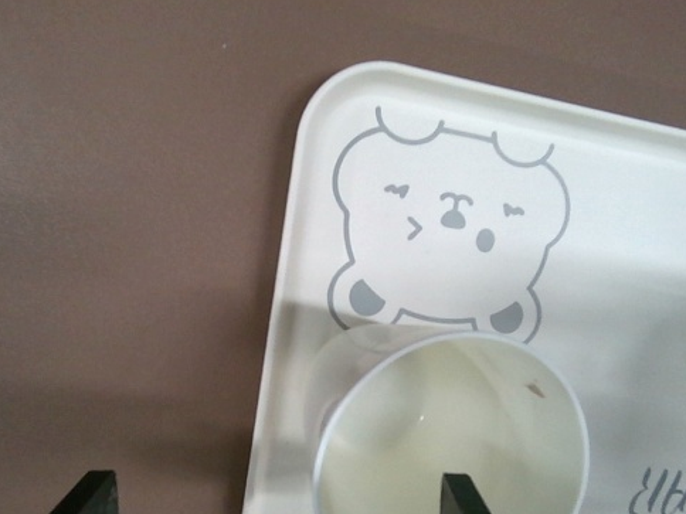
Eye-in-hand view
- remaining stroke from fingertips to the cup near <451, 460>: 4.8 cm
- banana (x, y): can't see any banana
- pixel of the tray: <651, 235>
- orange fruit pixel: no orange fruit in view
